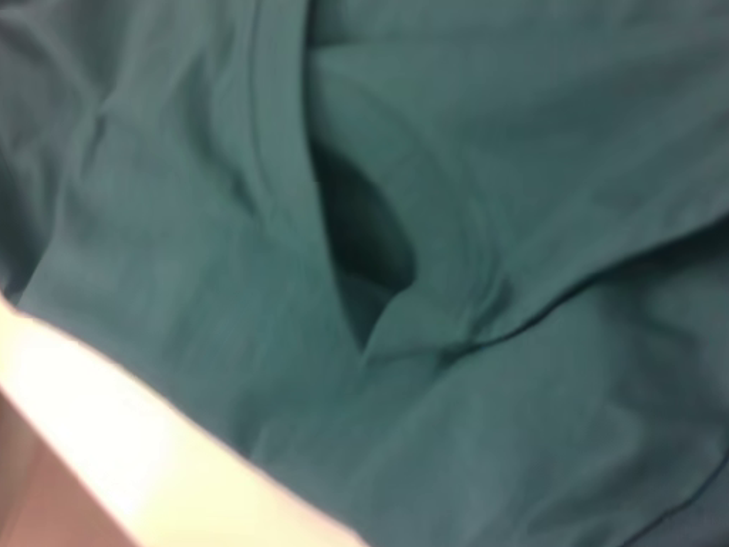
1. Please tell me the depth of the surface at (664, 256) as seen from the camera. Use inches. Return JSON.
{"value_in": 9.4}
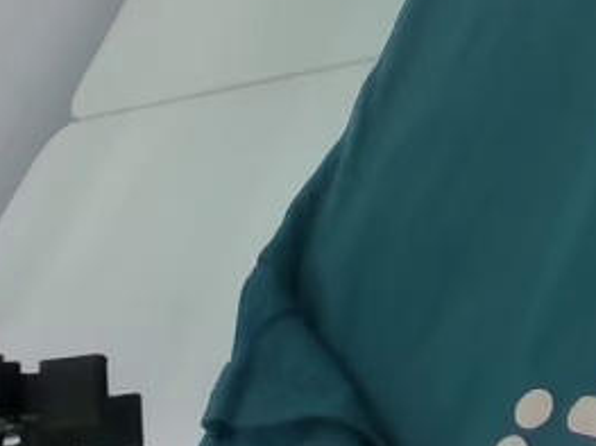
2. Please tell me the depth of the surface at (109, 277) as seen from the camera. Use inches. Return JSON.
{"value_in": 27.5}
